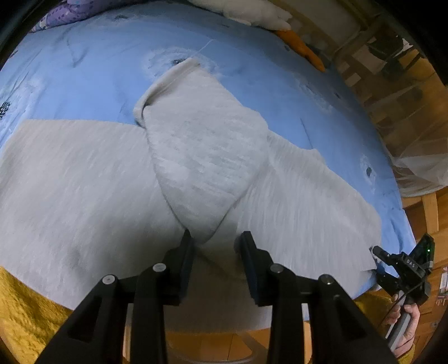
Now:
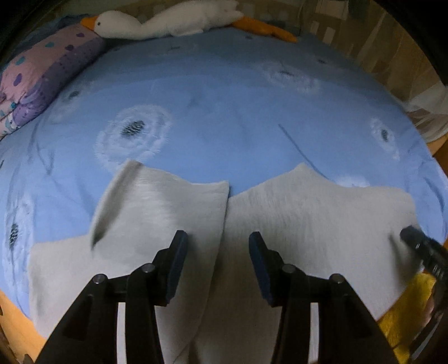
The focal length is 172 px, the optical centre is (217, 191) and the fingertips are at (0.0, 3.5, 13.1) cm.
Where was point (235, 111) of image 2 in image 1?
[270, 92]
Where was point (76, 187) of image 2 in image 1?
[109, 82]
